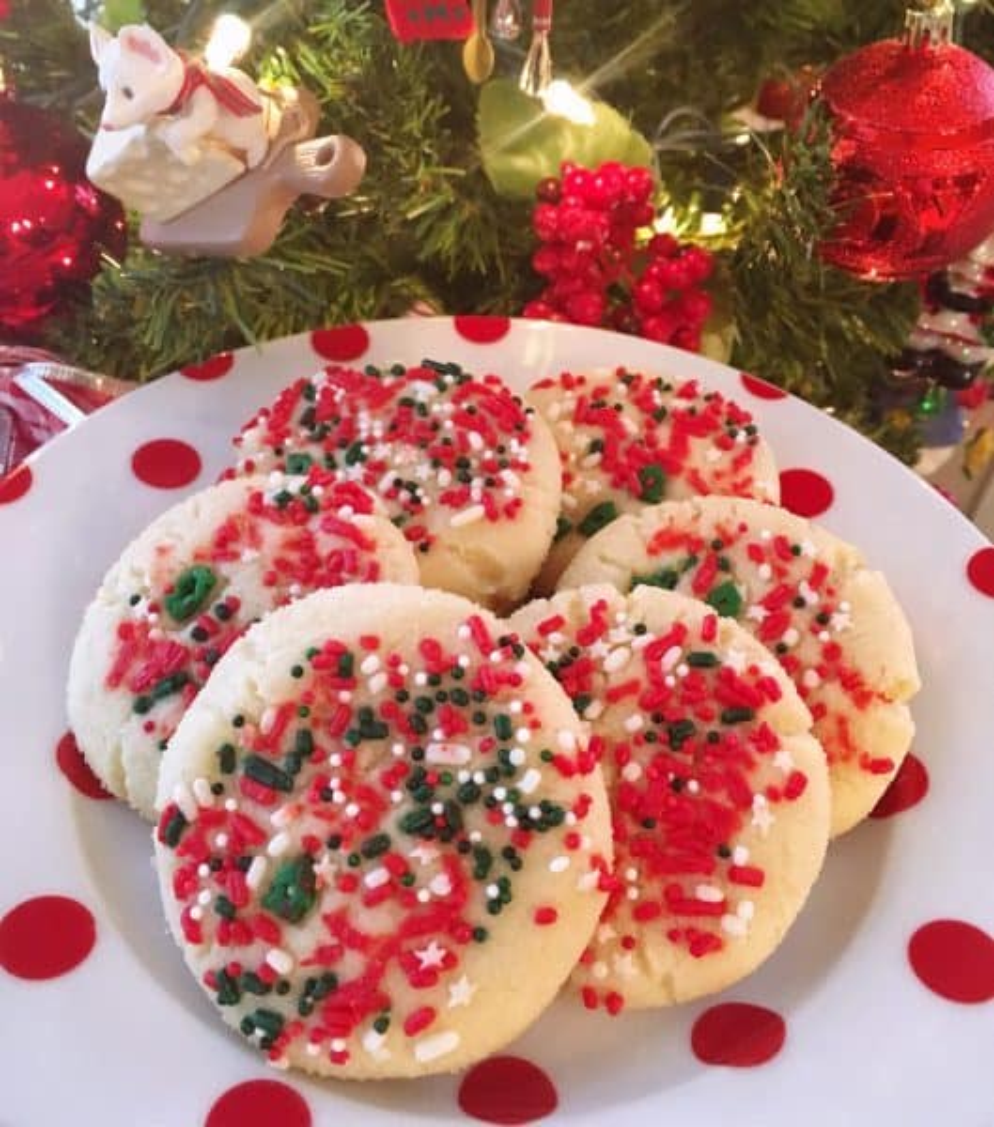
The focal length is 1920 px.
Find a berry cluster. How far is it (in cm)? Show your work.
Location: (615, 258)
Edge pixels: (542, 181), (699, 344)
Apparent span = √((699 - 542)² + (344 - 181)²) = 226 px
Physical span ≈ 5.1 cm
Depth = focal length · physical span / apparent span = 1920 · 5.1 / 226 = 43.3 cm
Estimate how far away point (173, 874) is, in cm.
32.1
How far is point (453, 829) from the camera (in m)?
0.315
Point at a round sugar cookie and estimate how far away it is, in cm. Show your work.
Location: (382, 836)
Edge pixels: (371, 588), (386, 1073)
Apparent span = √((386 - 371)² + (1073 - 588)²) = 485 px
Physical span ≈ 8.0 cm
Depth = focal length · physical span / apparent span = 1920 · 8.0 / 485 = 31.7 cm
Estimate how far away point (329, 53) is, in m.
0.396
